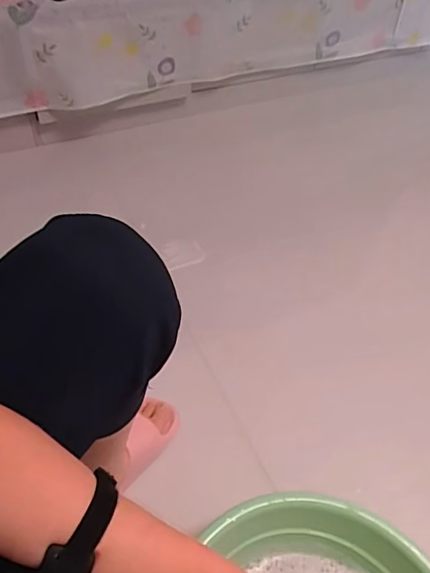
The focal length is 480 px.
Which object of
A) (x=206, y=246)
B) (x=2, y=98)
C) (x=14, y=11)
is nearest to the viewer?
(x=14, y=11)

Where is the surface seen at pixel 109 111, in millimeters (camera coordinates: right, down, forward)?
(-288, -480, 1288)

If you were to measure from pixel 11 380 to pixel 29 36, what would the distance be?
0.917 metres

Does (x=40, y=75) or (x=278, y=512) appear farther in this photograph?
(x=40, y=75)

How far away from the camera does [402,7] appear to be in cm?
164.5

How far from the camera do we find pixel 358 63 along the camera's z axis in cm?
163.6

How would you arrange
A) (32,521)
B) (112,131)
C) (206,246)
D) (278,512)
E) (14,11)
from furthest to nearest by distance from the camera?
(206,246) > (112,131) > (14,11) > (278,512) > (32,521)

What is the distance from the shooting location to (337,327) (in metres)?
1.697

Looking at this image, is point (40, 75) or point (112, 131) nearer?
point (40, 75)

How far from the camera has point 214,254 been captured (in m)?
1.927

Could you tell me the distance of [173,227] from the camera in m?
1.816

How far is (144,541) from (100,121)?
1.188 metres

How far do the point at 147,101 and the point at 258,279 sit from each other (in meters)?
0.894

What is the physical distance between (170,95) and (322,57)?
598 mm

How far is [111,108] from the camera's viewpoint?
4.223 ft

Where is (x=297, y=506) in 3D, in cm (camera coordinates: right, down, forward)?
(10.5, 28.3, 62.5)

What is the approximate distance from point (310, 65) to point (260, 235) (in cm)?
63.2

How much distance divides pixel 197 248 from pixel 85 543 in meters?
1.599

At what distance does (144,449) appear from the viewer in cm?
75.5

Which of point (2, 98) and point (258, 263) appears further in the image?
point (258, 263)

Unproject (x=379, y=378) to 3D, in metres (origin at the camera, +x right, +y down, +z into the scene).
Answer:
(0.359, 0.202, 1.074)

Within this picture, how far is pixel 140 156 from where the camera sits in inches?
60.12

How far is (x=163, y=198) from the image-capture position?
1.705 meters
